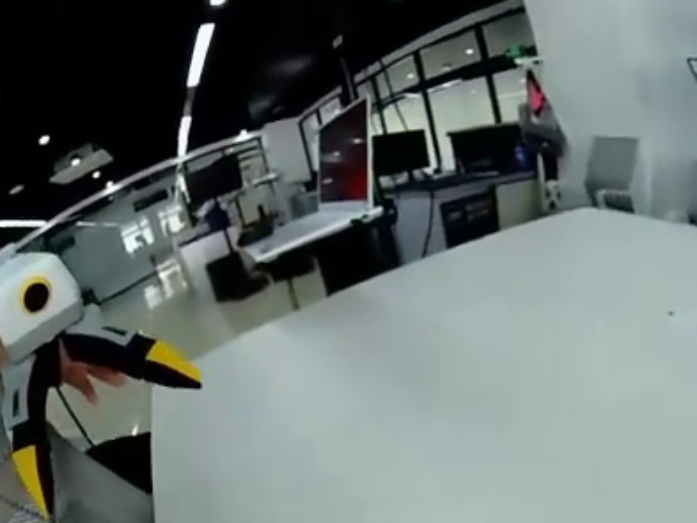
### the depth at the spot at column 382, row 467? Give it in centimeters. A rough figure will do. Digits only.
25

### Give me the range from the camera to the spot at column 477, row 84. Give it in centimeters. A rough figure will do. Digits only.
338

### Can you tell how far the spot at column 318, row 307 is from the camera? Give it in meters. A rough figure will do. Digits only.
0.63

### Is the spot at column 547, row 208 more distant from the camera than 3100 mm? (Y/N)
N.

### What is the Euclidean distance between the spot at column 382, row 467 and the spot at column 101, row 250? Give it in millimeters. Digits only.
5890

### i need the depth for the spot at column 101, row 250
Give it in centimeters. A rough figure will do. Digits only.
478

